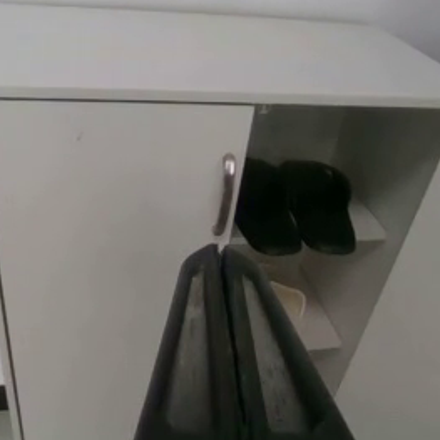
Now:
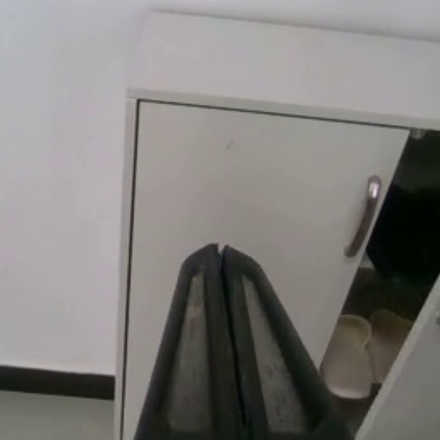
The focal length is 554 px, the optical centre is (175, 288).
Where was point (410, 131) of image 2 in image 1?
[256, 107]
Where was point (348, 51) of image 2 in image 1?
[195, 32]
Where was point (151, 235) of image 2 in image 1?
[15, 236]
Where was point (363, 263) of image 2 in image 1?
[234, 240]
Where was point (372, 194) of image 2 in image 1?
[229, 172]
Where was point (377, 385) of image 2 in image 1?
hidden
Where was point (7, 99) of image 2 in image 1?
out of view
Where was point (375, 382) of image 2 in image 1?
hidden
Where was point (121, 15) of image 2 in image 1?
out of view
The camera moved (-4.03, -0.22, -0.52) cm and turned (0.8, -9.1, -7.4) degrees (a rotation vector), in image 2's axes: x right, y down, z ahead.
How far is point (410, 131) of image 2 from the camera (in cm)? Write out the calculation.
In image 1: (256, 107)
Lens distortion: small
With the camera's turn undone = (256, 107) rotated by (-0.8, 9.1, 7.4) degrees = (371, 127)
Disparity in x = 371 - 410 = -39 px
Pixels from centre = 371 - 175 = 196 px
Depth = (focal length × move right - pixels from centre × move ahead) / disparity = (554 × (-4.03) - 196 × (-0.52)) / (-39) = (-2232.62 - (-101.92)) / (-39) = -2130.7 / (-39) = 54.6 cm
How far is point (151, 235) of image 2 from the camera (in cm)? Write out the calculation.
In image 1: (15, 236)
Lens distortion: small
With the camera's turn undone = (15, 236) rotated by (-0.8, 9.1, 7.4) degrees = (114, 231)
Disparity in x = 114 - 151 = -37 px
Pixels from centre = 114 - 175 = -61 px
Depth = (focal length × move right - pixels from centre × move ahead) / disparity = (554 × (-4.03) - (-61) × (-0.52)) / (-37) = (-2232.62 - 31.72) / (-37) = -2264.34 / (-37) = 61.2 cm
